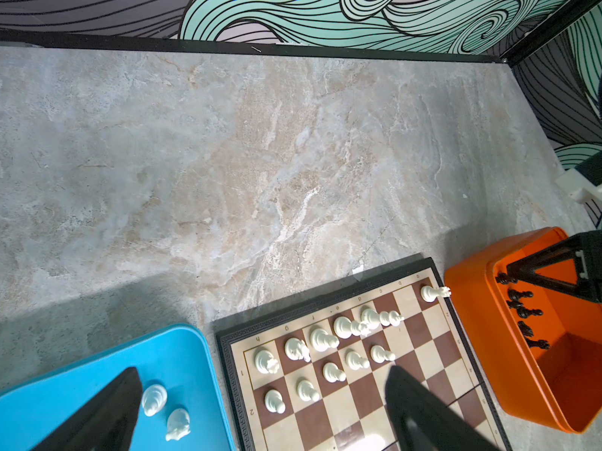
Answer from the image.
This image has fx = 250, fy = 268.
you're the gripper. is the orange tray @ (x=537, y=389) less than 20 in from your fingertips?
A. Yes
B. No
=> A
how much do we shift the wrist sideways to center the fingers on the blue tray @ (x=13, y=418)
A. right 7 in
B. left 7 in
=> B
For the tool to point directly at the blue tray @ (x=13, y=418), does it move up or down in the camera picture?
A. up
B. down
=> B
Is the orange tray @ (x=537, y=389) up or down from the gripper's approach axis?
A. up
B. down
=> B
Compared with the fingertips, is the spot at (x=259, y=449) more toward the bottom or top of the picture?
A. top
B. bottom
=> B
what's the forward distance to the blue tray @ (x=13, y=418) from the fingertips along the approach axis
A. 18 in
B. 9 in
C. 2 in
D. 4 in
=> C
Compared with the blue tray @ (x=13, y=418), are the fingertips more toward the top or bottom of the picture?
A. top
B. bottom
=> A
